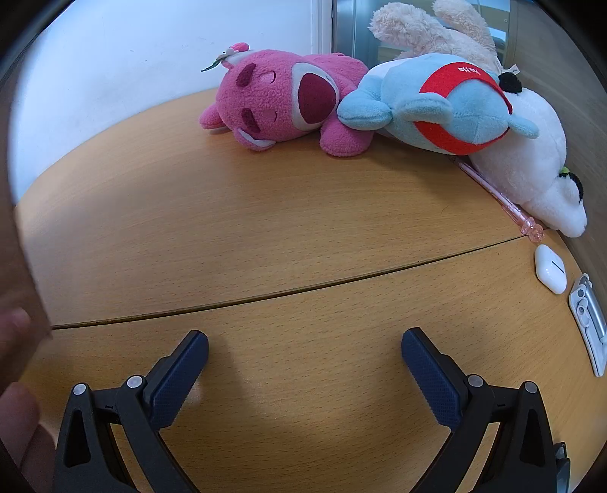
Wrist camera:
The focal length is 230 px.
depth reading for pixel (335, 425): 3.5 in
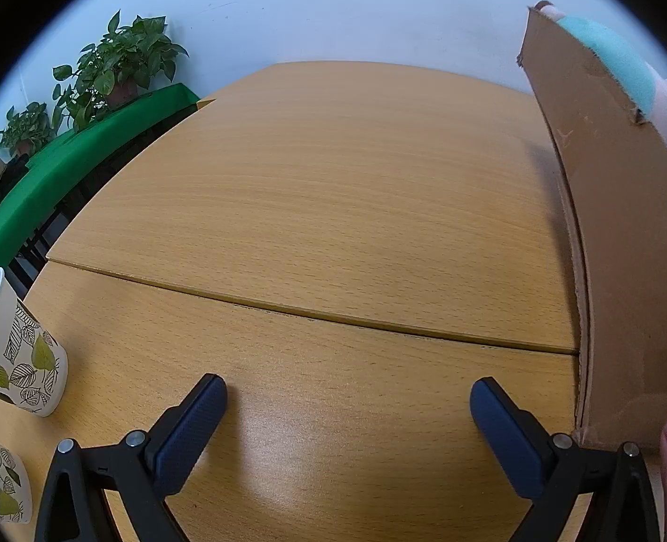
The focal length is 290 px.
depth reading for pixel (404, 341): 4.7 in
